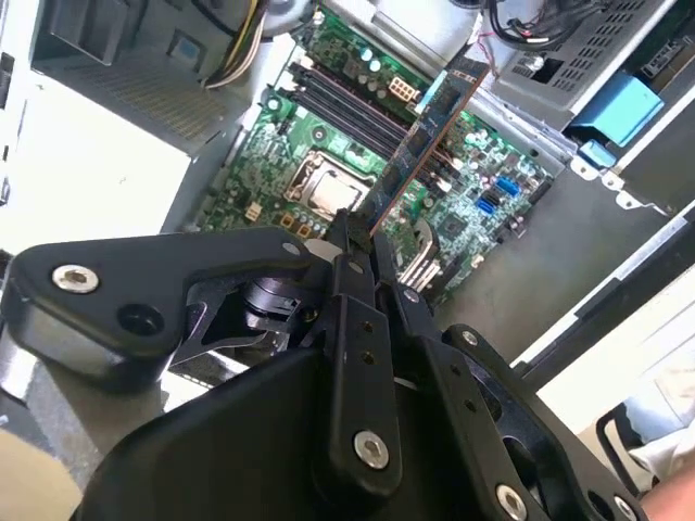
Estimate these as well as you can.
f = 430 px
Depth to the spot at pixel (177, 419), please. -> 0.061 m
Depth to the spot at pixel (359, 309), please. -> 0.097 m
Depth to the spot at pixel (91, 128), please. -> 0.219 m
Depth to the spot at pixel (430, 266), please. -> 0.403 m
